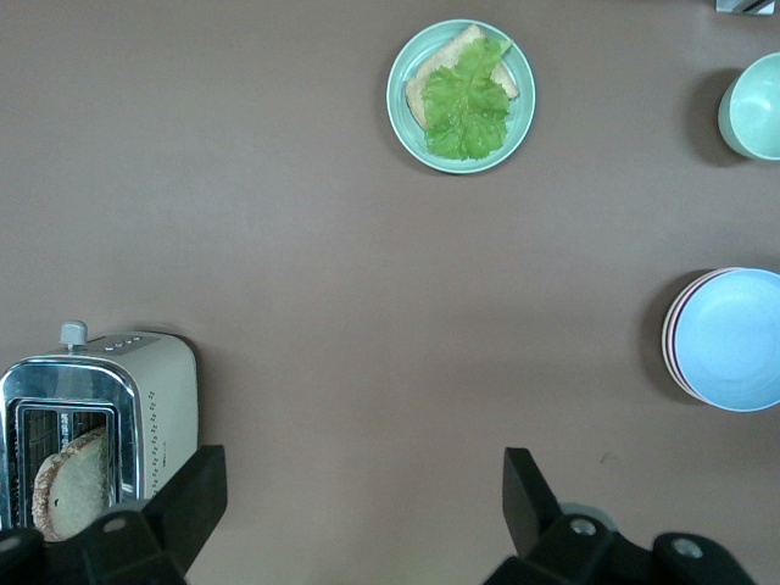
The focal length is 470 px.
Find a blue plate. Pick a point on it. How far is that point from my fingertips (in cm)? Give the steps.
Where the fingertips would meet: pixel (364, 476), depth ≈ 16.4 cm
Blue plate: pixel (733, 339), depth ≈ 67.1 cm
Forward = object depth - fingertip depth = 67.1 - 16.4 = 50.7 cm
Right of the fingertips ≈ 49.7 cm
Down from the fingertips ≈ -0.3 cm
Total distance = sqrt(forward^2 + right^2 + down^2) = sqrt(50.7^2 + 49.7^2 + (-0.3)^2) = 71.0 cm
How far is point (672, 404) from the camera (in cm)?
70.1
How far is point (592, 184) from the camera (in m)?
0.67
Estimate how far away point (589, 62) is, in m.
0.65
